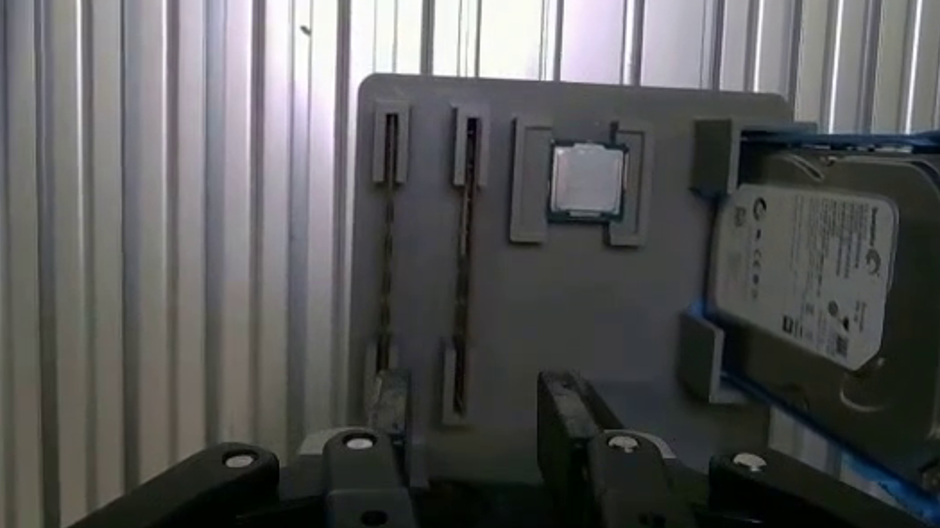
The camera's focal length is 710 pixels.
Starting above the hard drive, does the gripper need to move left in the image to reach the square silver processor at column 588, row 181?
yes
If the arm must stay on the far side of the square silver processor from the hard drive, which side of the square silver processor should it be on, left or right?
left
